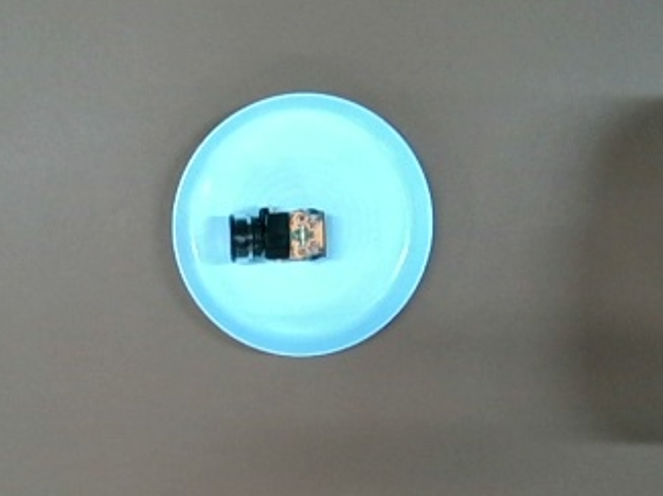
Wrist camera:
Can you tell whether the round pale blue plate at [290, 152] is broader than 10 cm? yes
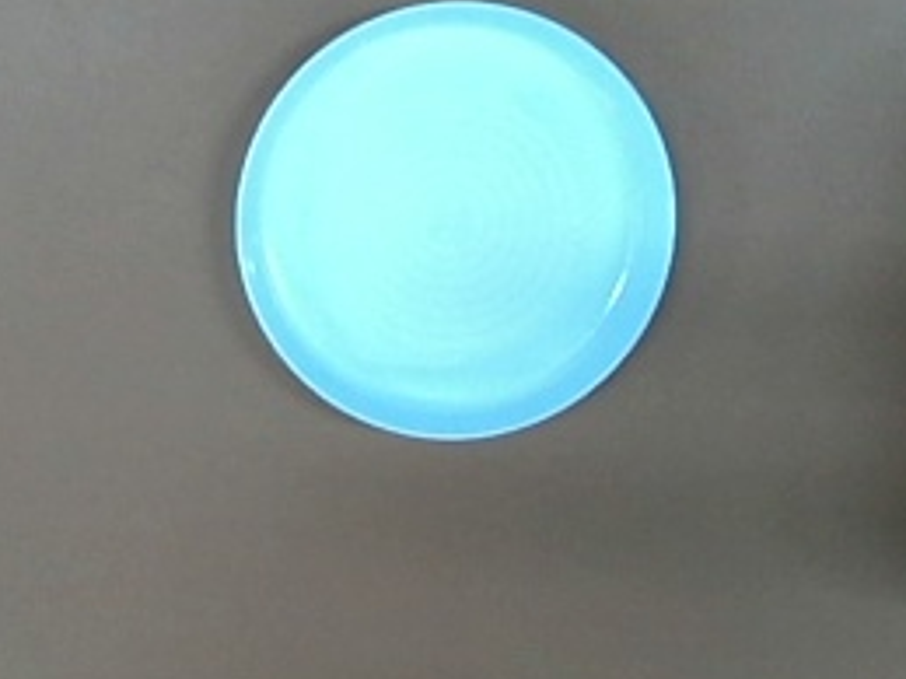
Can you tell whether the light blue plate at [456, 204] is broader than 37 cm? no
